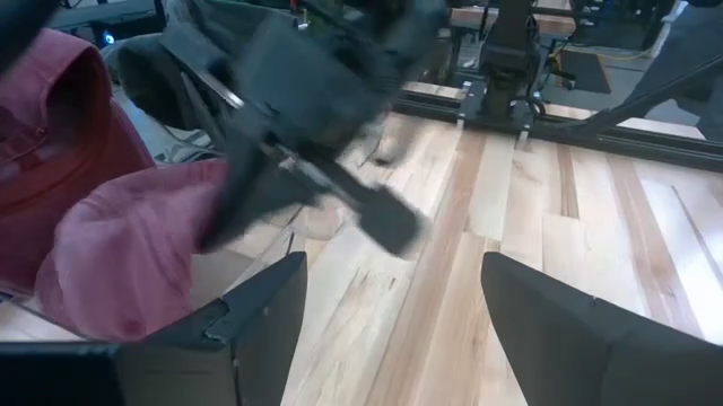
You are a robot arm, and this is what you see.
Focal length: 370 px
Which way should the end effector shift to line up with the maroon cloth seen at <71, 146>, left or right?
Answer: left
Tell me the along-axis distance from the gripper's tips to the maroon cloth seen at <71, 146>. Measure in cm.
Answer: 22.6
